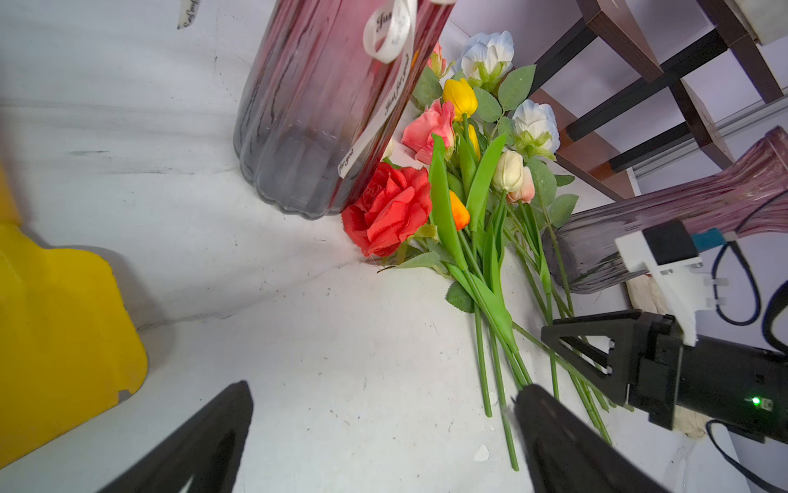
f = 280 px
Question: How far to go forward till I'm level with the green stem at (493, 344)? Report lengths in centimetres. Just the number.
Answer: 14.0

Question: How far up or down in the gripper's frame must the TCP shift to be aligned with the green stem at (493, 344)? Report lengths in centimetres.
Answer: 12.1 down

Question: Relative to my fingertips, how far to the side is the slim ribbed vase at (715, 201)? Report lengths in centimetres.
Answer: 30.9 right

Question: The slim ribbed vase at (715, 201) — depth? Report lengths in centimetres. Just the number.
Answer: 25.9

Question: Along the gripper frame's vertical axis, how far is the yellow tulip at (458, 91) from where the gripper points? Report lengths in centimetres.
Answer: 9.0 up

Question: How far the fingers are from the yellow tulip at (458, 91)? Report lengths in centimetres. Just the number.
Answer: 30.7

